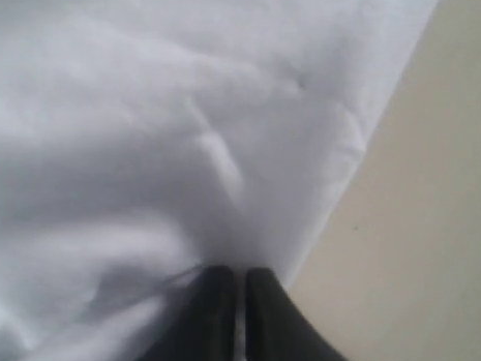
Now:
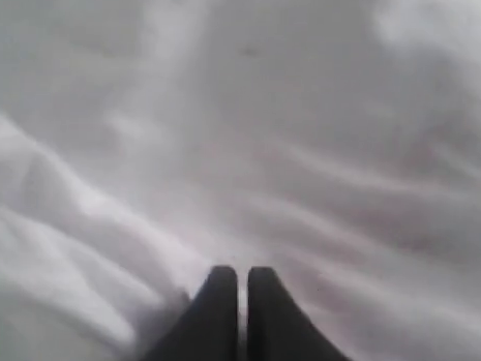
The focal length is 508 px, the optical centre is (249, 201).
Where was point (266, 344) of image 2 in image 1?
on the gripper
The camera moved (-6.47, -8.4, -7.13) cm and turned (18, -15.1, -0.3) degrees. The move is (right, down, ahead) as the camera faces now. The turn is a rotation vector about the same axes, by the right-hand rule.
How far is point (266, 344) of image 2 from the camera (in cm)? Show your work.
Same point in image 1: it moves with the camera, so can't triangulate
Depth by eye ≈ 8.4 cm
